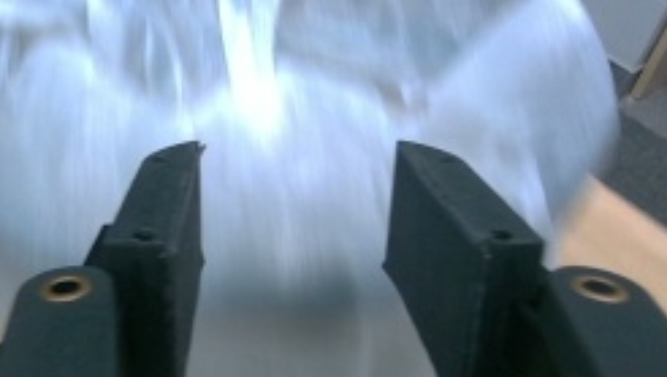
the surface at (584, 307) distance from the surface at (82, 286) (centimetres) = 5.7
d(the surface at (475, 340), the surface at (527, 261)) (centimetres) = 1.3
the surface at (82, 286) depth value (centimetres) = 6.6
the surface at (527, 261) camera distance (centimetres) = 7.7
